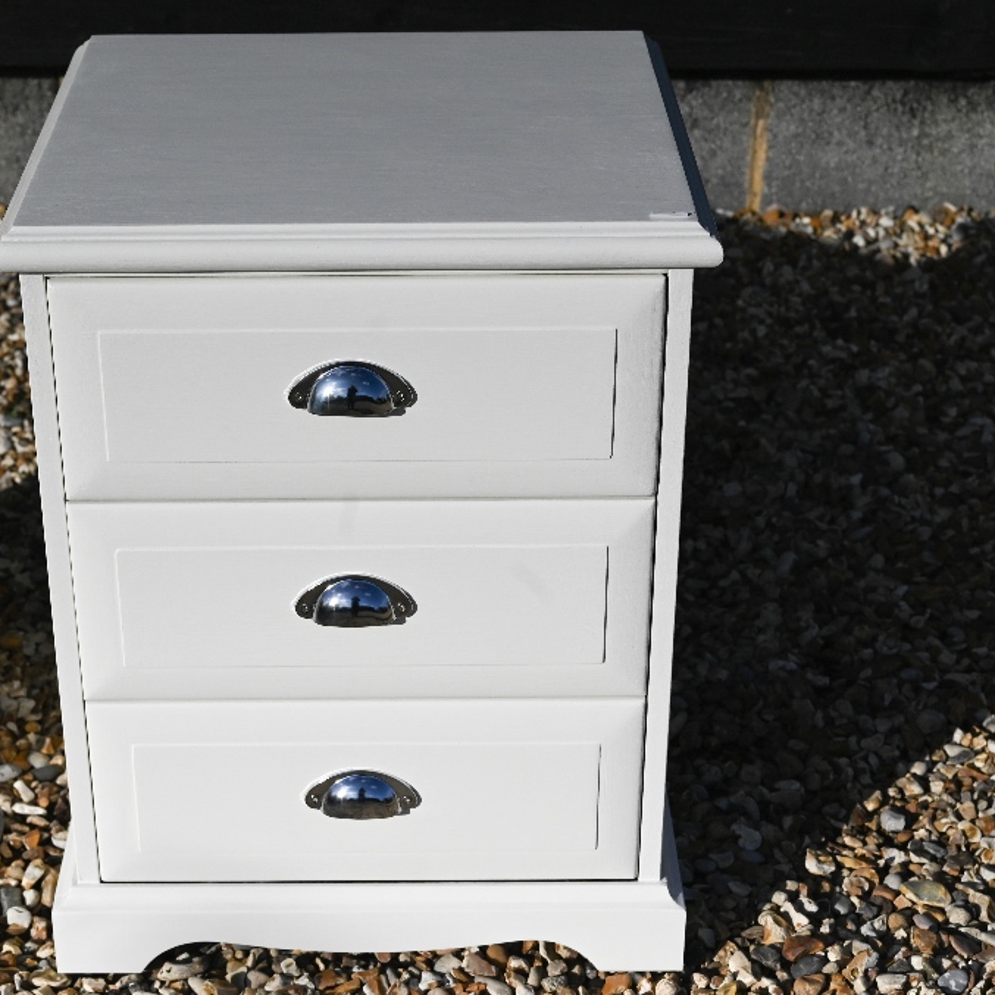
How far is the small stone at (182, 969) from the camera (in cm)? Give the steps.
Endpoints: (157, 974), (207, 965)
Real span ≈ 6.5 cm
Apparent span = √((207 − 157)² + (974 − 965)²) = 51 px
Focal length ≈ 1860 px
Depth = focal length × real span / apparent span = 1860 × 6.5 / 51 = 237.1 cm
